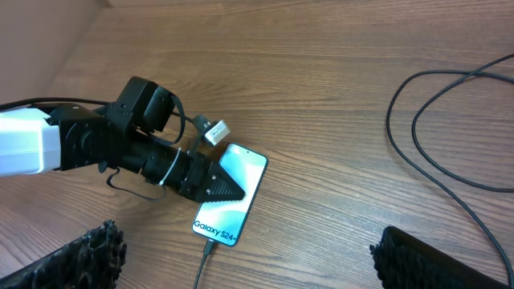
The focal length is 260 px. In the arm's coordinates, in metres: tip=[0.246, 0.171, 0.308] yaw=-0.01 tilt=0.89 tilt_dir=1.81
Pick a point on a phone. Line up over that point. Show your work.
Phone: at (220, 219)
Going straight down, the gripper lands at: (320, 256)
Gap right in the image ≈ -0.157 m
Gap up in the image ≈ 0.057 m
Image right, in the arm's axes = (cos(yaw), sin(yaw)) = (cos(-0.01), sin(-0.01)) = (1.000, -0.010)
Image up, in the arm's axes = (-sin(yaw), cos(yaw)) = (0.010, 1.000)
Move = gap right * image right + gap up * image up = -0.157 * (1.000, -0.010) + 0.057 * (0.010, 1.000) = (-0.156, 0.059) m
Goal = tip + move = (0.246, 0.171) + (-0.156, 0.059) = (0.090, 0.230) m
Length of the move = sqrt((-0.156)^2 + 0.059^2) = 0.167 m
Lined up already (within 0.02 m)? 0.167 >= 0.02, so no
